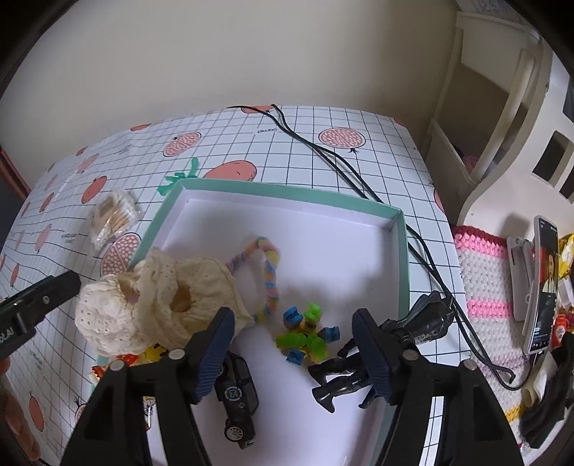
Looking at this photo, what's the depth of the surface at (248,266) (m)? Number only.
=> 0.186
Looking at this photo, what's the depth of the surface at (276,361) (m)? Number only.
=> 0.148
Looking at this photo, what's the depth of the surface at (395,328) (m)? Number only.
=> 0.115
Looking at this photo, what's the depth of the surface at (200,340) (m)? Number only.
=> 0.080
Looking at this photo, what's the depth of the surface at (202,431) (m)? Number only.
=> 0.118
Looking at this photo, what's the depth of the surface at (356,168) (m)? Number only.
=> 0.249
